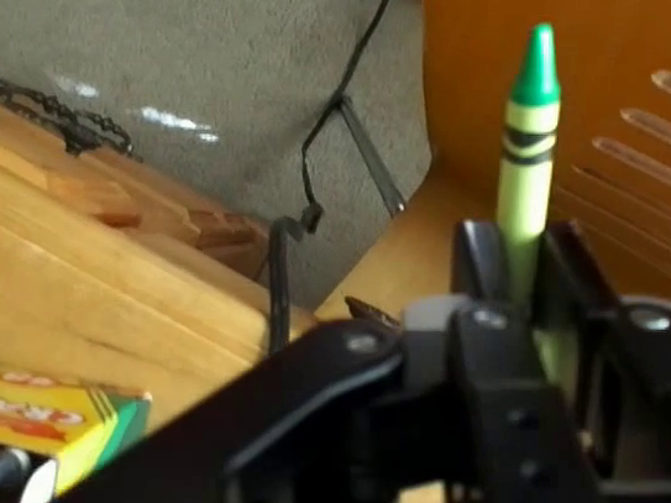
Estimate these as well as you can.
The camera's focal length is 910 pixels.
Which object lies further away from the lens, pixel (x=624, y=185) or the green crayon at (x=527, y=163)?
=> It's pixel (x=624, y=185).
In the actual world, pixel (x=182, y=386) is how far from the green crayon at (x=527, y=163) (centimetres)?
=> Around 19.1 centimetres, point to point.
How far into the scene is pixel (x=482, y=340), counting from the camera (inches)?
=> The camera is 4.8 inches from pixel (x=482, y=340).
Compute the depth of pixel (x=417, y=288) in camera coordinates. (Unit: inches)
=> Maybe 26.6 inches.
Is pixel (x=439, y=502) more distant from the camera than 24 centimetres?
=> yes
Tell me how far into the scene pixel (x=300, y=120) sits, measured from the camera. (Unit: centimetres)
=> It's about 106.3 centimetres away.
